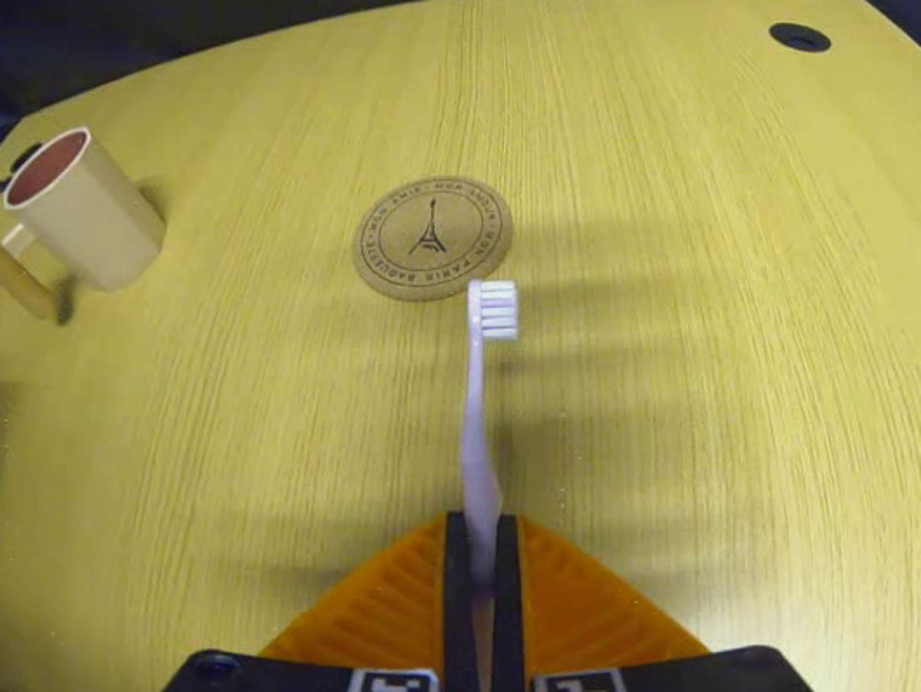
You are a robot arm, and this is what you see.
**Question:** The round cork coaster — how wide is it in reality?
**Answer:** 8.9 cm

**Question:** Checking: how far is the slim white toothbrush at x=492, y=296 from my camera right now?
**Answer:** 18.4 cm

